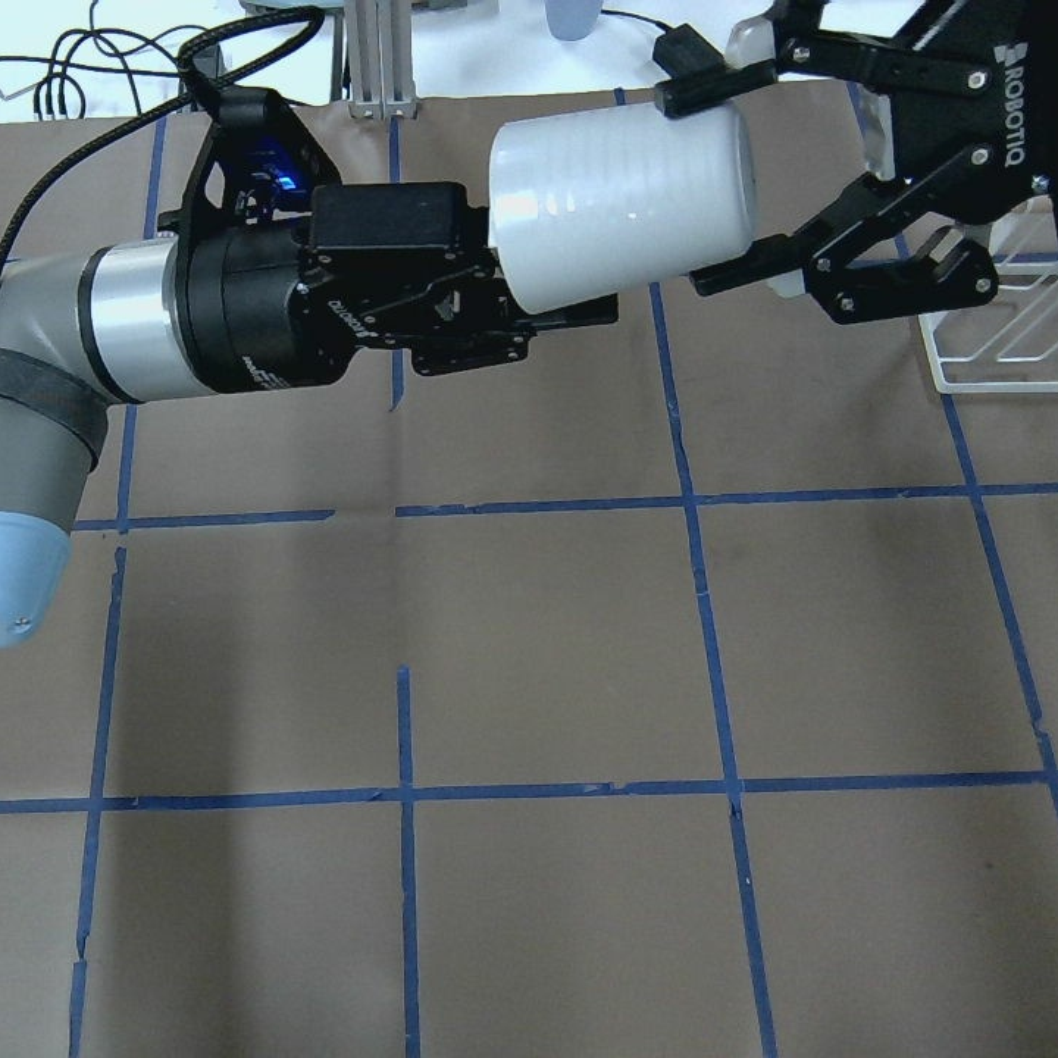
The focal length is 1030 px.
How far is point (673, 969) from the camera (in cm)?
72.5
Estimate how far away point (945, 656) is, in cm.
80.4
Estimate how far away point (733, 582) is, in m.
0.84
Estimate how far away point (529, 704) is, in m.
0.81
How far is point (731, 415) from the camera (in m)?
0.91
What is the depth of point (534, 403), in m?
0.92
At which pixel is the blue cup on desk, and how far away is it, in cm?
(570, 21), 119.0 cm
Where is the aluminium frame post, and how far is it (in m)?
(381, 40), 0.979 m
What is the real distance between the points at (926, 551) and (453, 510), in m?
0.39
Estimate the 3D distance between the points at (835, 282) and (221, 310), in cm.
24.4
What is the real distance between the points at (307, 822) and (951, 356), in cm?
68.9
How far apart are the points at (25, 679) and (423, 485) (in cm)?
37.0
